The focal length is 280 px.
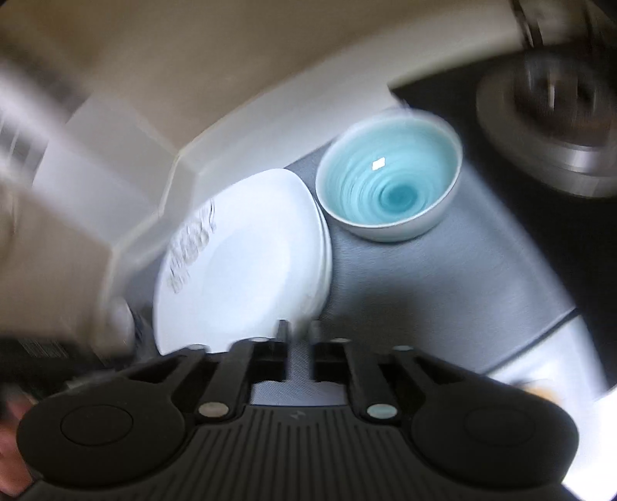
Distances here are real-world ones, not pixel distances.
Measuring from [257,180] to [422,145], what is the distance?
0.169m

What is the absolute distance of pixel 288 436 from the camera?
50mm

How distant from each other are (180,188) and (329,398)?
16.03 inches

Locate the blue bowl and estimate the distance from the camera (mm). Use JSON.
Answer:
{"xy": [390, 181], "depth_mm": 242}

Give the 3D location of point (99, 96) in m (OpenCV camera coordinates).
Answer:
(-0.325, -0.264, 0.323)

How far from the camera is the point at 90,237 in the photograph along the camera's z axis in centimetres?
40.7

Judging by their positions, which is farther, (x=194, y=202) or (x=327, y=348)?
(x=194, y=202)

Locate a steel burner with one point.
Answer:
(548, 116)

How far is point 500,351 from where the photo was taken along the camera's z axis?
0.466ft

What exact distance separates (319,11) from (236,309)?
407mm

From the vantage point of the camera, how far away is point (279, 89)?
387 millimetres

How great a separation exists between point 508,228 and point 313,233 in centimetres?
15.6

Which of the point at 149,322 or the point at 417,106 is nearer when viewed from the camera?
the point at 417,106

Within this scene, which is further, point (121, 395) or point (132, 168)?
point (132, 168)

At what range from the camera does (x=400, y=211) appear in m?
0.228

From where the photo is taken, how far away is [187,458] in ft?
0.132

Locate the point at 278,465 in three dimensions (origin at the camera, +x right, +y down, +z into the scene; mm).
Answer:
(-4, 36, 41)

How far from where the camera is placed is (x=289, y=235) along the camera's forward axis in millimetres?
268

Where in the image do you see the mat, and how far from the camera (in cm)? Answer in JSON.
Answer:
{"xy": [444, 293], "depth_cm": 17.9}

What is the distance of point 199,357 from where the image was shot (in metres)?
0.082
